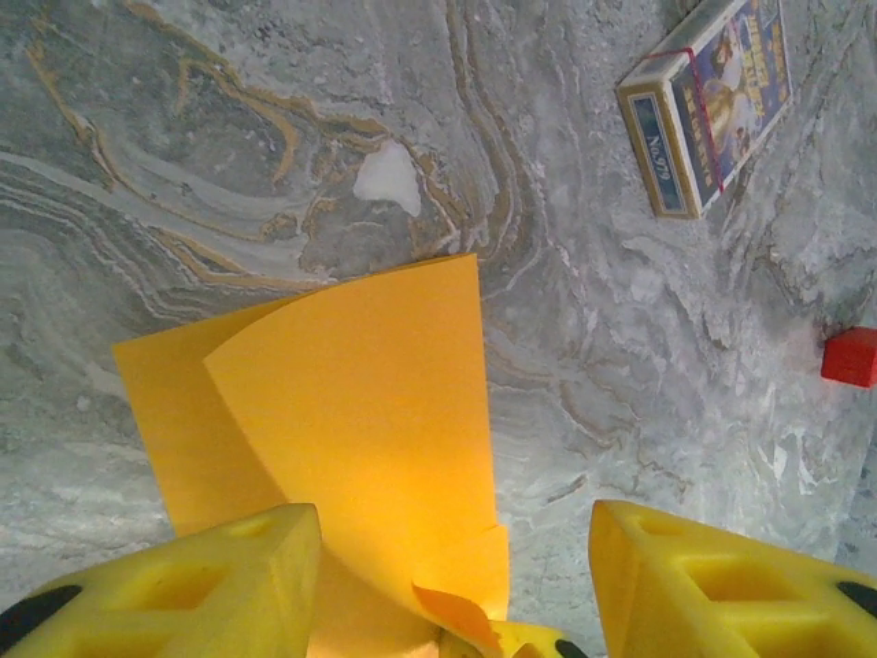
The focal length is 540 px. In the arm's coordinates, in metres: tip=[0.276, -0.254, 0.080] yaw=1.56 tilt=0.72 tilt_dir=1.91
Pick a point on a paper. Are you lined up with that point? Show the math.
Paper: pixel (356, 411)
Where the gripper would land, going straight down: (300, 423)
Error right in the image ≈ 0.017 m
Error up in the image ≈ -0.001 m
Image right, in the arm's axes = (cos(yaw), sin(yaw)) = (cos(1.56), sin(1.56)) = (0.011, 1.000)
Image up, in the arm's axes = (-sin(yaw), cos(yaw)) = (-1.000, 0.011)
Move = error right × image right + error up × image up = 0.017 × (0.011, 1.000) + (-0.001) × (-1.000, 0.011) = (0.001, 0.017) m
Goal = tip + move = (0.276, -0.254) + (0.001, 0.017) = (0.277, -0.237) m
Length of the move = √(0.001² + 0.017²) = 0.017 m
Lined up (within 0.02 m)? 0.017 < 0.02, so yes
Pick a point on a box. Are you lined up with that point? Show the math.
Box: pixel (713, 104)
Where the gripper would land, going straight down: (300, 423)
Error right in the image ≈ 0.159 m
Error up in the image ≈ 0.093 m
Image right, in the arm's axes = (cos(yaw), sin(yaw)) = (cos(1.56), sin(1.56)) = (0.011, 1.000)
Image up, in the arm's axes = (-sin(yaw), cos(yaw)) = (-1.000, 0.011)
Move = error right × image right + error up × image up = 0.159 × (0.011, 1.000) + 0.093 × (-1.000, 0.011) = (-0.091, 0.160) m
Goal = tip + move = (0.276, -0.254) + (-0.091, 0.160) = (0.185, -0.094) m
Length of the move = √((-0.091)² + 0.160²) = 0.184 m
Lined up (within 0.02 m)? 0.184 ≥ 0.02, so no
